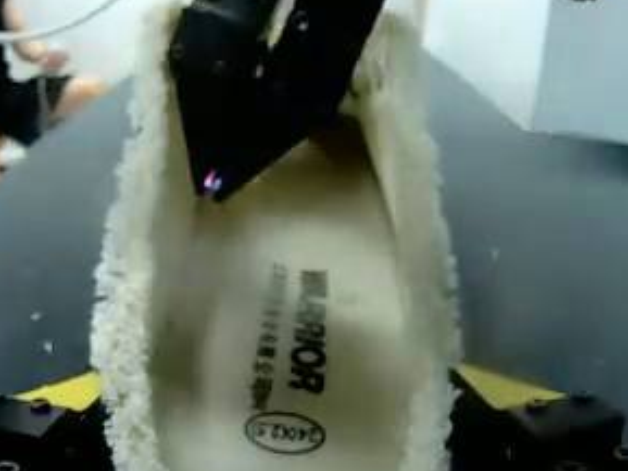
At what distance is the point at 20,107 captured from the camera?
104.4cm

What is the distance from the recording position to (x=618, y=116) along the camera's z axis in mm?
347

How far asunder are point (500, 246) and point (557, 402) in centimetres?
13.9

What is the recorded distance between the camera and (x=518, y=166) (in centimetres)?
29.1

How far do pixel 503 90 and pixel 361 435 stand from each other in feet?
1.28

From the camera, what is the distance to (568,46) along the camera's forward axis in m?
0.32

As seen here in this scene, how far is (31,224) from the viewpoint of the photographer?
0.656 feet

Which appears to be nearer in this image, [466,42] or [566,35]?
[566,35]

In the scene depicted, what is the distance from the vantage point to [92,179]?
24.5 cm

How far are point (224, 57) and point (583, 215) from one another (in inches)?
8.96

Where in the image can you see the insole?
[281,348]

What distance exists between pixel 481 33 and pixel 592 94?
0.489ft

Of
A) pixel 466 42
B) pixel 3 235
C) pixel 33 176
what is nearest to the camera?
pixel 3 235

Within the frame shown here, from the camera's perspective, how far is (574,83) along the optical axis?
0.33 meters

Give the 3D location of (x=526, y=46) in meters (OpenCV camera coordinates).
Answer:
(0.184, -0.158, 0.340)

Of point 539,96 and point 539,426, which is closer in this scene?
point 539,426

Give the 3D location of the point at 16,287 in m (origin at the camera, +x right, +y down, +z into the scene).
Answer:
(-0.122, 0.023, 0.161)

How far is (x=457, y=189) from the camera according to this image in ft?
0.84
